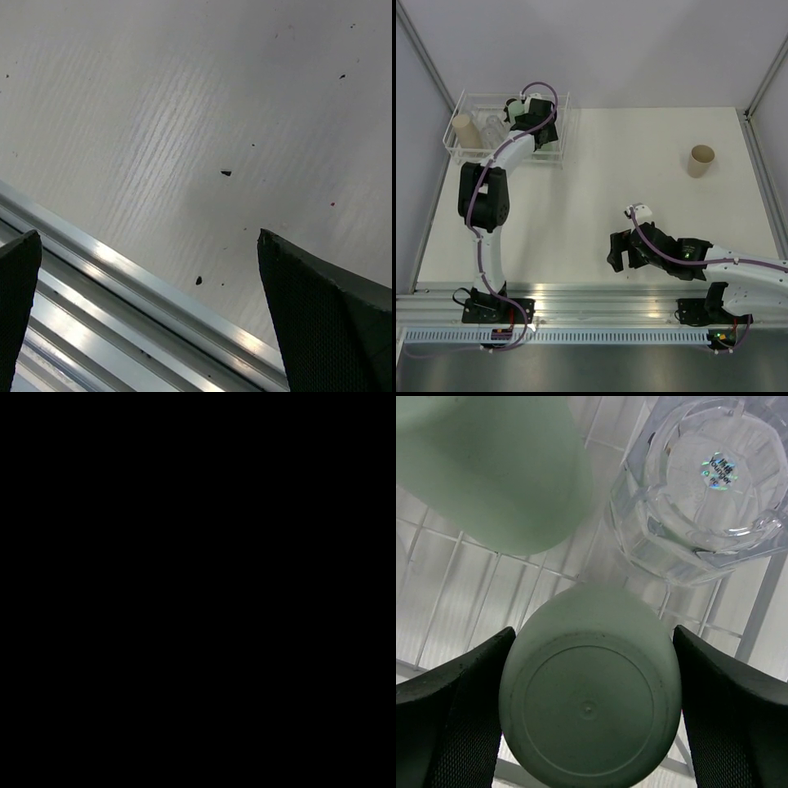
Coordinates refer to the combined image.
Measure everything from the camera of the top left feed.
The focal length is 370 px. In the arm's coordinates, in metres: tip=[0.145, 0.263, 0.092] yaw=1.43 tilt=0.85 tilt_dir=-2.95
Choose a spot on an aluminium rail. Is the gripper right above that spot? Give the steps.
Aluminium rail: at (87, 282)
Going straight down, the gripper lands at: (194, 211)
Offset right in the picture ≈ -0.076 m
Offset up in the picture ≈ -0.053 m
Picture right, in the arm's axes = (cos(yaw), sin(yaw)) = (cos(1.43), sin(1.43)) = (0.140, 0.990)
Picture up, in the arm's axes = (-sin(yaw), cos(yaw)) = (-0.990, 0.140)
Move = offset right × picture right + offset up × picture up = -0.076 × (0.140, 0.990) + (-0.053) × (-0.990, 0.140) = (0.042, -0.083) m
Target = tip + move = (0.145, 0.263) + (0.042, -0.083) = (0.187, 0.180) m
Distance to move = √(0.042² + (-0.083)²) = 0.093 m
Lined up (within 0.02 m)? 0.093 ≥ 0.02, so no
